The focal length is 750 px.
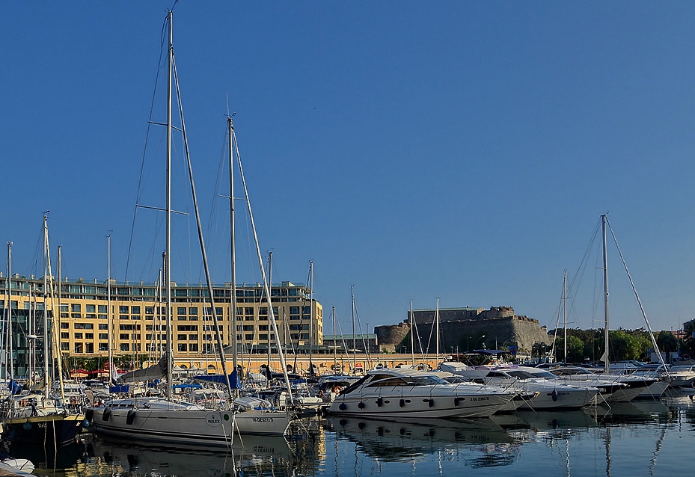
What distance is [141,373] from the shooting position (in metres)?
30.4

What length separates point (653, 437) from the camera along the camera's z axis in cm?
2659

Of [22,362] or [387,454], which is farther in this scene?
[22,362]

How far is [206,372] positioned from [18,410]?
2107 cm

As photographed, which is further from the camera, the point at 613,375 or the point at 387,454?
the point at 613,375

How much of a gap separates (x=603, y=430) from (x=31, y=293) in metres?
47.4

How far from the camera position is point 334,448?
2595cm

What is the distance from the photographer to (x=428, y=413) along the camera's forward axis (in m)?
34.2

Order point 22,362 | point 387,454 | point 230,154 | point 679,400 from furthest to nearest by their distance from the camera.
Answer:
point 22,362 → point 679,400 → point 230,154 → point 387,454

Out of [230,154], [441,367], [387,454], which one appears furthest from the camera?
[441,367]

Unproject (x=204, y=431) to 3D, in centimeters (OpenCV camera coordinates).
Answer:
(-474, 639, 2476)

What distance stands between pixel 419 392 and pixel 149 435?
13344 millimetres

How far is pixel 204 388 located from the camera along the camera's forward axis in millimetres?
36455

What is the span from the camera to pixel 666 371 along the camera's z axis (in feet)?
149

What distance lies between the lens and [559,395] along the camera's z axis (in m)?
37.0

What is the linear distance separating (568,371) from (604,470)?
32506 millimetres

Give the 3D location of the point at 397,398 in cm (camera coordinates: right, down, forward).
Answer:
(236, 753, 3529)

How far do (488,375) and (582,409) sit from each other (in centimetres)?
604

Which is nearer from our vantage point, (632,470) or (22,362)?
(632,470)

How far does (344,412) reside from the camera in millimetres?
36575

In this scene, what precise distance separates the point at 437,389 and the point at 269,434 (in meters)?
11.3

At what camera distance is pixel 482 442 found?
26345 millimetres

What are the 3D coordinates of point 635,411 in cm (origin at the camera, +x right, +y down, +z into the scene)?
(1386, 834, 3615)
